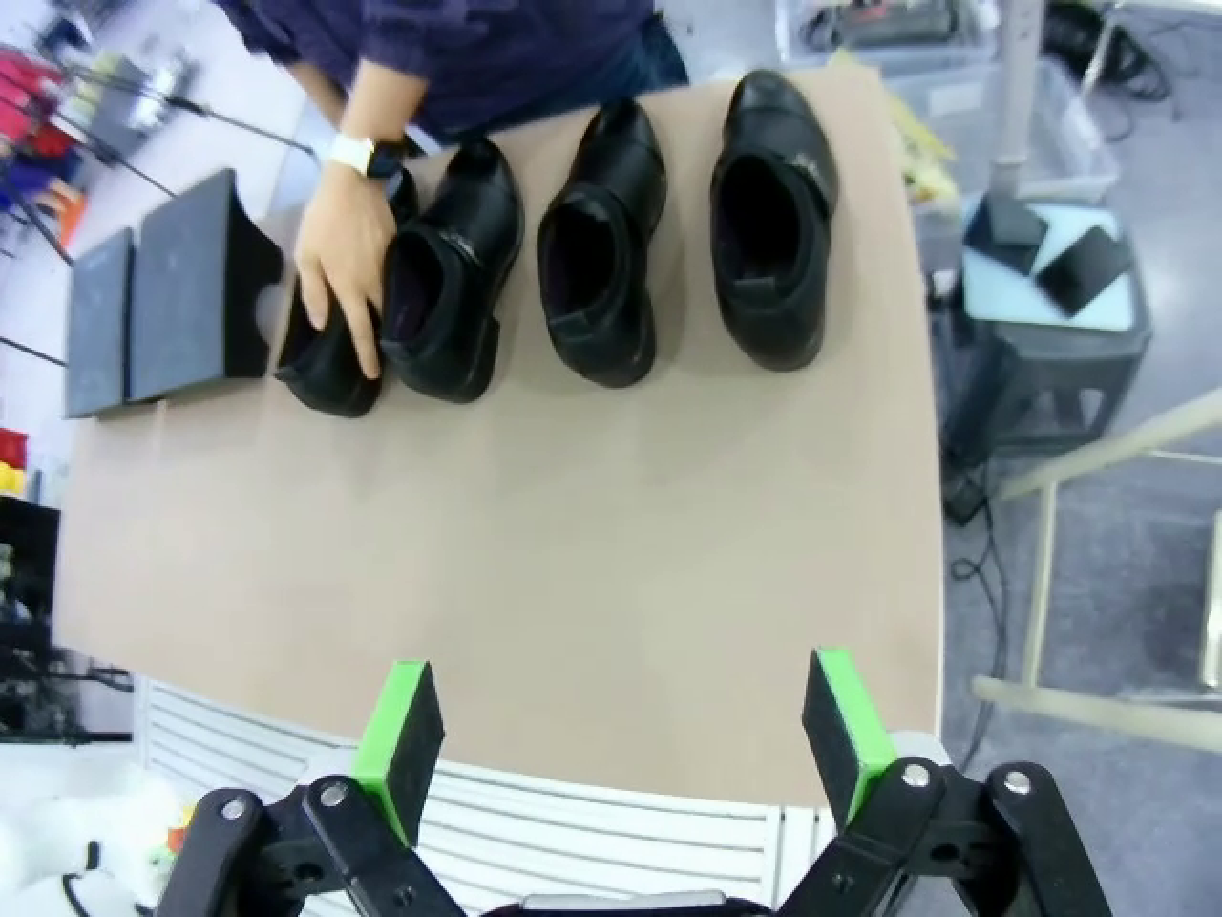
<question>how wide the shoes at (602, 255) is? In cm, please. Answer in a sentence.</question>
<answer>The shoes at (602, 255) is roughly 8.1 centimetres across.</answer>
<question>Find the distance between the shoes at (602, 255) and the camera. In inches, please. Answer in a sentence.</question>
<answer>The camera sees the shoes at (602, 255) at a depth of 19.8 inches.</answer>
